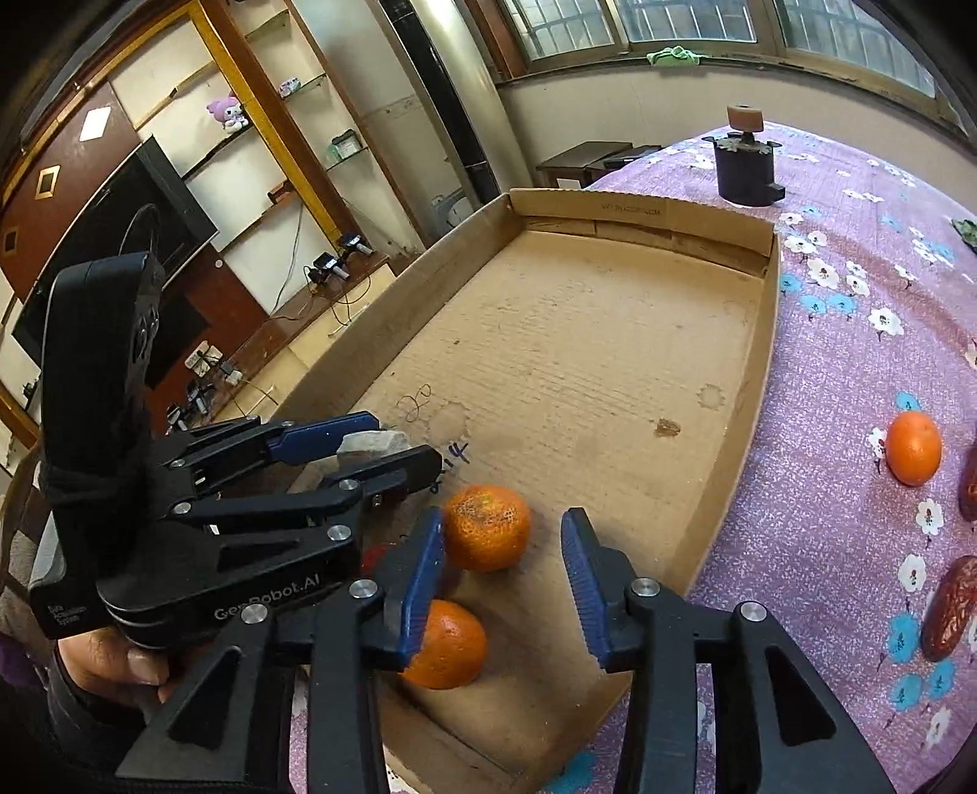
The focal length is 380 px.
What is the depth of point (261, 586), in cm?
7.5
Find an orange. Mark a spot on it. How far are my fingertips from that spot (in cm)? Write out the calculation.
Where the fingertips would meet: pixel (501, 524), depth ≈ 12.9 cm
Orange: pixel (486, 519), depth ≈ 12.2 cm
Ahead = object depth − fingertip depth = 12.2 − 12.9 = -0.7 cm
Right of the fingertips ≈ -0.5 cm
Down from the fingertips ≈ -0.4 cm
Distance = √(ahead² + right² + down²) = √((-0.7)² + (-0.5)² + (-0.4)²) = 0.9 cm
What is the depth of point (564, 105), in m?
1.260
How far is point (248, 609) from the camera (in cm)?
6.3
